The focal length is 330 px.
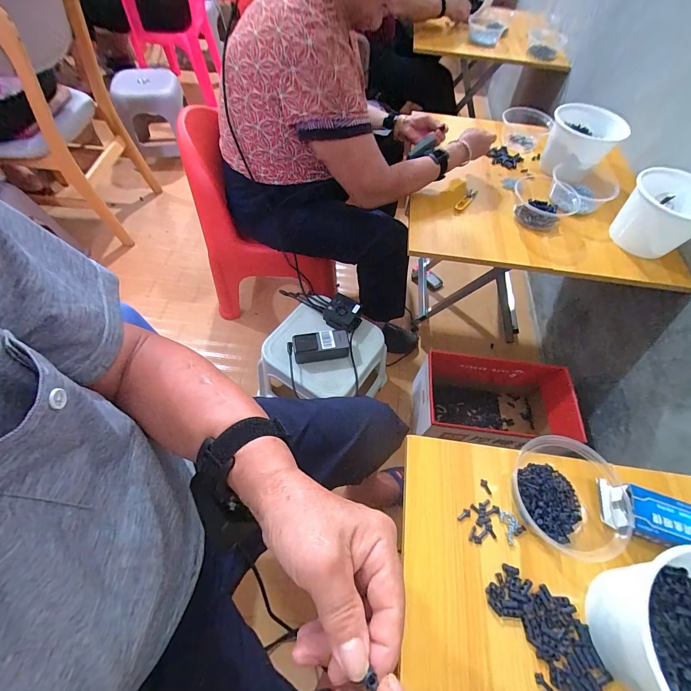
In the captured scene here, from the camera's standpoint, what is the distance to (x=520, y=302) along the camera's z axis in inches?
52.67

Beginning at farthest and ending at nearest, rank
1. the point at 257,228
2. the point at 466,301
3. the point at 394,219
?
the point at 466,301
the point at 257,228
the point at 394,219

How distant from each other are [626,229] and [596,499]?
0.619 metres

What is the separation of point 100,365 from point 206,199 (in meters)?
0.813

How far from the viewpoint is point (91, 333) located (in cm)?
25.2

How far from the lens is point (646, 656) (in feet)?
1.029

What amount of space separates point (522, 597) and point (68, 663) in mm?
429

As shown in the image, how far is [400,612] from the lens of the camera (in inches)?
7.59

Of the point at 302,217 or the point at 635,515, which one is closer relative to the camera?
the point at 635,515

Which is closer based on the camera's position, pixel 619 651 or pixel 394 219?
pixel 619 651

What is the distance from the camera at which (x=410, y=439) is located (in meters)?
0.487

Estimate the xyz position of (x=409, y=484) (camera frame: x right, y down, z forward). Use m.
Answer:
(0.089, 0.193, 0.464)

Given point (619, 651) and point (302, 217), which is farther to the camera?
point (302, 217)

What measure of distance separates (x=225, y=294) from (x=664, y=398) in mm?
1206

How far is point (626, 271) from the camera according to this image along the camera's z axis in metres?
0.705

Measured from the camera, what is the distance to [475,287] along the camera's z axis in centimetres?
103.5

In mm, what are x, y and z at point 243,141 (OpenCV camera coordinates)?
(-237, -471, 773)

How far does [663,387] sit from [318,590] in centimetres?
89.5

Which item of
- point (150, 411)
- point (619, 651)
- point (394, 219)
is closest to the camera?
point (150, 411)

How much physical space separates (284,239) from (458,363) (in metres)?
0.607

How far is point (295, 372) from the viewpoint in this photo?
31.57 inches

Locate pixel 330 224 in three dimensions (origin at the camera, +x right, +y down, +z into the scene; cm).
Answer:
(-3.9, -31.4, 86.6)

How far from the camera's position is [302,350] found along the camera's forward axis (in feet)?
2.649
